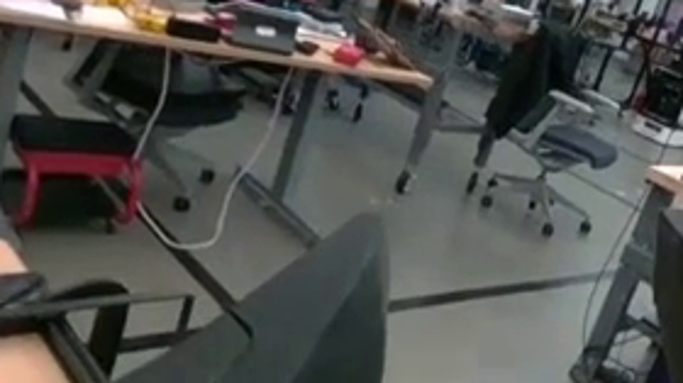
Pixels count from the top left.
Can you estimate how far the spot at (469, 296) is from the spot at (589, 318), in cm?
57.0 cm
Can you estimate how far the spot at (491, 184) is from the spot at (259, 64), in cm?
219.6 cm
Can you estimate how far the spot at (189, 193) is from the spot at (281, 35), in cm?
93.1 cm
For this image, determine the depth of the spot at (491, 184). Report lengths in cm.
456.3 cm
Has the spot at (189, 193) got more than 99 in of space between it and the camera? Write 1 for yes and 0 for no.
1
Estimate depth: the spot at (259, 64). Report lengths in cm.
273.6 cm
